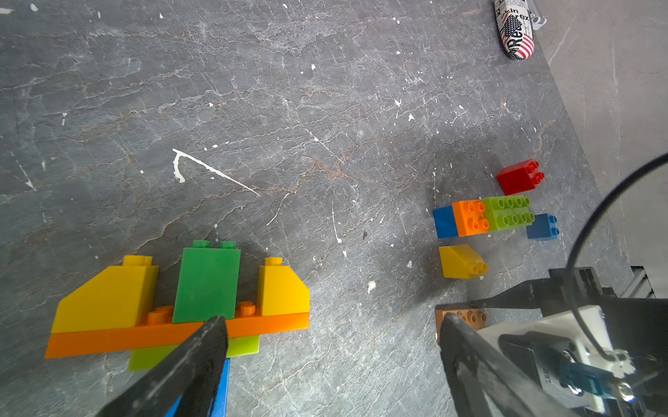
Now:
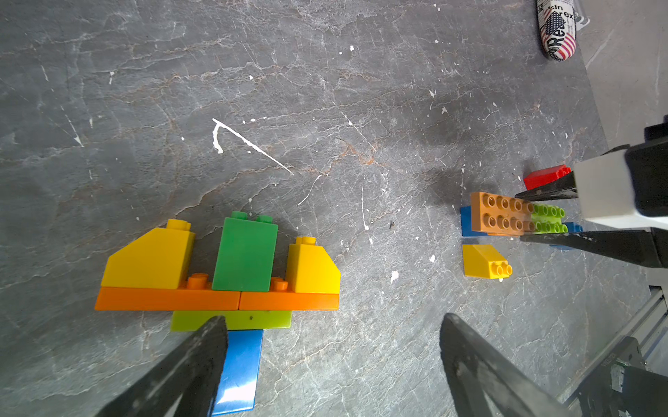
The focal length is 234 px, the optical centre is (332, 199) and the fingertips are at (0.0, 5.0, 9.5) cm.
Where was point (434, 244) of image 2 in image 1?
[410, 249]
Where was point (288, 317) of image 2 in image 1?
[256, 342]
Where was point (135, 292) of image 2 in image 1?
[89, 335]
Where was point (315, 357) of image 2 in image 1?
[293, 378]
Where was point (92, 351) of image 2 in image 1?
[50, 400]
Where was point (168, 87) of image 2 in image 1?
[125, 122]
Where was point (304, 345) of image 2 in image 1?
[280, 368]
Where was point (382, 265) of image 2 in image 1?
[358, 276]
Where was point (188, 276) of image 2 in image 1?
[149, 311]
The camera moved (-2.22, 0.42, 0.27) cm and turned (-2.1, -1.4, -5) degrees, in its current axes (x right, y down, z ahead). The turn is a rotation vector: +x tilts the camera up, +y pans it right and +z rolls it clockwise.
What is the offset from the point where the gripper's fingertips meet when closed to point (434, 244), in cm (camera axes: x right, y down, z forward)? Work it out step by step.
Match in image 1: (410, 249)
Lens distortion: small
With the camera's turn undone = (410, 249) rotated by (2.1, 1.4, 5) degrees = (411, 247)
Disparity in x = 411 - 434 = -23 px
Pixels from centre = 411 - 332 = 79 px
Depth = (focal length · move right - pixels from centre · move ahead) / disparity = (234 · (-2.22) - 79 · 0.27) / (-23) = (-519.48 - 21.33) / (-23) = -540.81 / (-23) = 23.5 cm
Right of the camera ≈ 10.2 cm
Down from the camera ≈ 4.2 cm
Offset = (right, down, depth) - fingertips = (10.2, 4.2, 23.5) - (0.0, 5.0, 9.5) = (10.2, -0.8, 14.0) cm
If I closed now, would that point be between the fingertips? no
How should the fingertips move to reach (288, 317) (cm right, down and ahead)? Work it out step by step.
Match in image 1: (256, 342)
Lens distortion: small
With the camera's turn undone = (256, 342) rotated by (2.1, 1.4, 5) degrees = (252, 323)
Disparity in x = 252 - 288 = -36 px
Pixels from centre = 252 - 332 = -80 px
Depth = (focal length · move right - pixels from centre · move ahead) / disparity = (234 · (-2.22) - (-80) · 0.27) / (-36) = (-519.48 - (-21.6)) / (-36) = -497.88 / (-36) = 13.8 cm
Right of the camera ≈ -2.6 cm
Down from the camera ≈ 6.5 cm
Offset = (right, down, depth) - fingertips = (-2.6, 6.5, 13.8) - (0.0, 5.0, 9.5) = (-2.6, 1.5, 4.3) cm
If I closed now, would that point be between the fingertips? no
